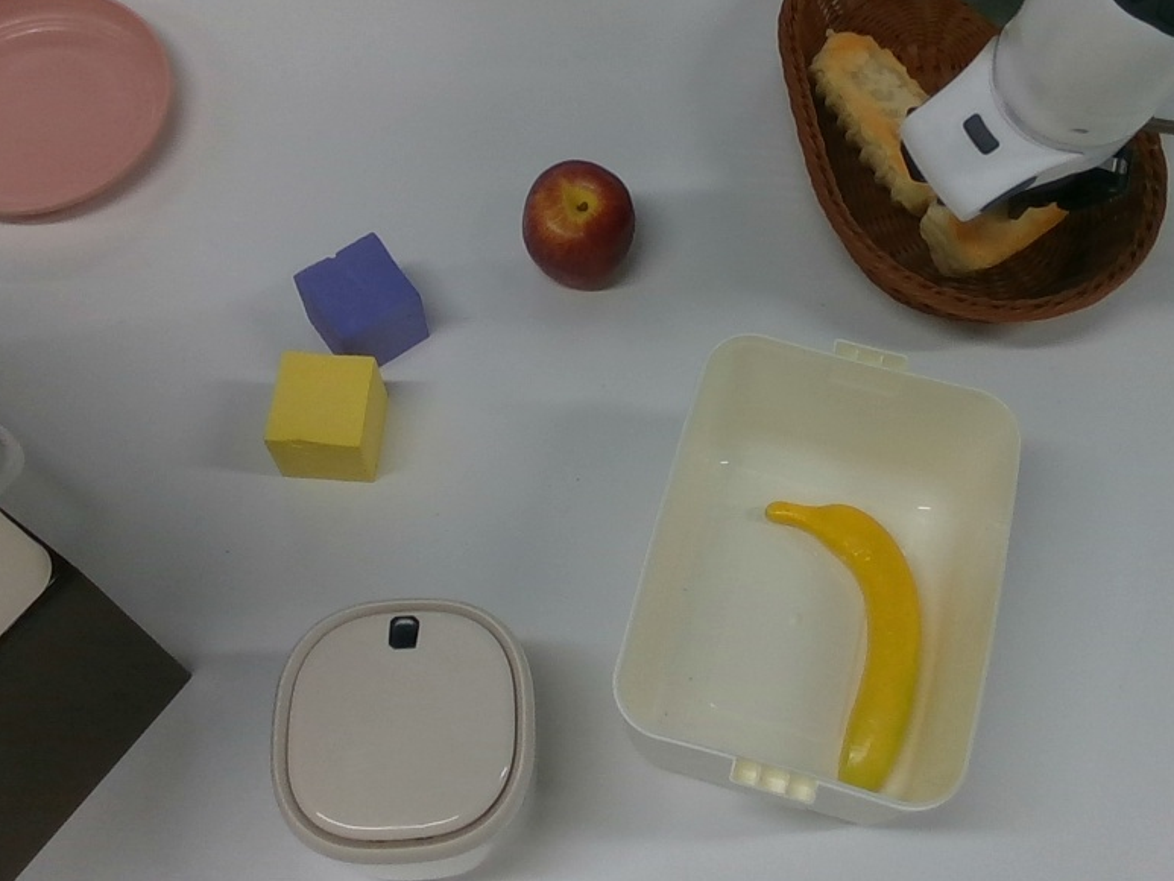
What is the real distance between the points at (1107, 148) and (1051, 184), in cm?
7.8
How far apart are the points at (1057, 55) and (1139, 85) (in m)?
0.039
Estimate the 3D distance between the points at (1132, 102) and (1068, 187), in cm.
24.0
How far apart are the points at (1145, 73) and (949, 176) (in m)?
0.131
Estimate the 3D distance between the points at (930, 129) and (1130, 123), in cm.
10.0
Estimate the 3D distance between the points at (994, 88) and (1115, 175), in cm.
15.5
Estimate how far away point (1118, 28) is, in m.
0.578
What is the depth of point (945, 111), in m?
0.713
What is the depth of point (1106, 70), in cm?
60.5
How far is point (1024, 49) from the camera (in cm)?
64.6
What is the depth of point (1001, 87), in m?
0.695
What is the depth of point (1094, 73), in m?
0.611
